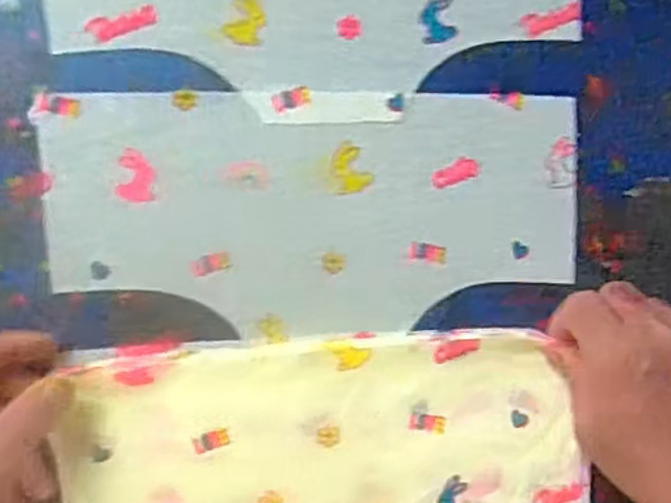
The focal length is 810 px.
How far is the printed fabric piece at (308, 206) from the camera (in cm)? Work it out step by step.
Opposite edges: (45, 223), (577, 196)
Actual size ≈ 31.0 cm
Size in pixels = √((577 - 45)² + (223 - 196)²) = 533 px
Depth = focal length × actual size / size in pixels = 810 × 31.0 / 533 = 47.1 cm
